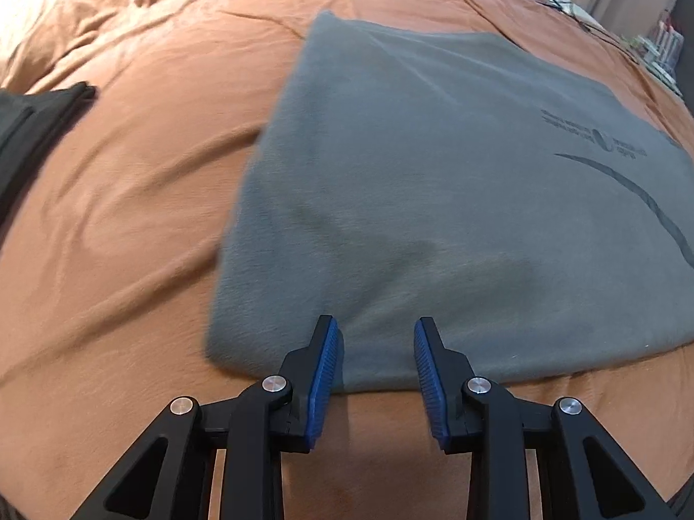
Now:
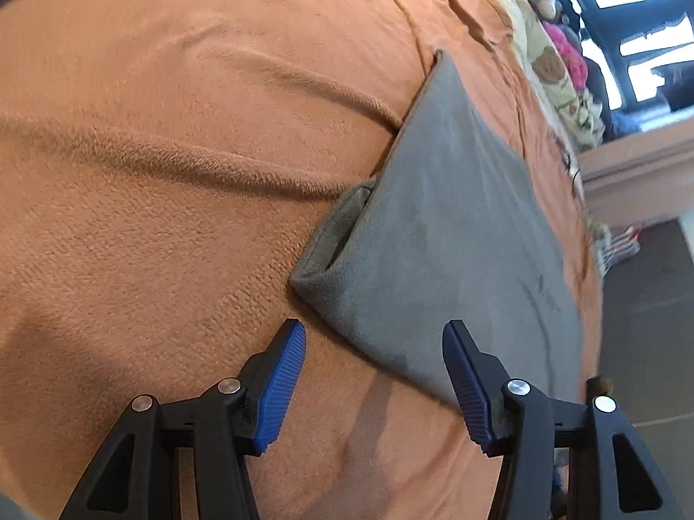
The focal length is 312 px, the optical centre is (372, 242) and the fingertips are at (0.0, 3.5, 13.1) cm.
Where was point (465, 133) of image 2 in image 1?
[375, 63]
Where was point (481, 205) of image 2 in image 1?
[444, 119]
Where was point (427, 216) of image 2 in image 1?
[332, 191]
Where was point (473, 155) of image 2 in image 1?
[402, 75]
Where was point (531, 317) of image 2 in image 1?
[609, 183]
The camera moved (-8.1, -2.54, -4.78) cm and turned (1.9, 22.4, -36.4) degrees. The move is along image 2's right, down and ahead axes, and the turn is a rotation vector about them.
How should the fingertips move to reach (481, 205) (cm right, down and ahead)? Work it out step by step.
Same point in image 1: (444, 119)
Lens distortion: small
With the camera's turn undone = (444, 119) rotated by (-1.9, -22.4, 36.4) degrees = (381, 162)
Disparity in x = 381 - 481 = -100 px
Pixels from centre = 381 - 372 = 9 px
Depth = (focal length * move right - pixels from centre * move ahead) / disparity = (312 * (-8.1) - 9 * (-4.78)) / (-100) = (-2527.2 - (-43.02)) / (-100) = -2484.18 / (-100) = 24.8 cm
Right of the camera ≈ 9.2 cm
Down from the camera ≈ -3.1 cm
From the fingertips = (right, down, depth) - fingertips = (9.2, -3.1, 24.8) - (0.0, 3.5, 13.1) = (9.2, -6.6, 11.7) cm
Is that point where the fingertips would close? no
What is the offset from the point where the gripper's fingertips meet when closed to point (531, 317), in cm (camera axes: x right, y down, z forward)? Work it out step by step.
Same point in image 1: (609, 183)
Lens distortion: too large to triangulate
Depth by eye ≈ 30.3 cm
Right of the camera ≈ 17.5 cm
Down from the camera ≈ 8.1 cm
From the fingertips = (right, down, depth) - fingertips = (17.5, 8.1, 30.3) - (0.0, 3.5, 13.1) = (17.5, 4.6, 17.2) cm
Is that point where the fingertips would close? no
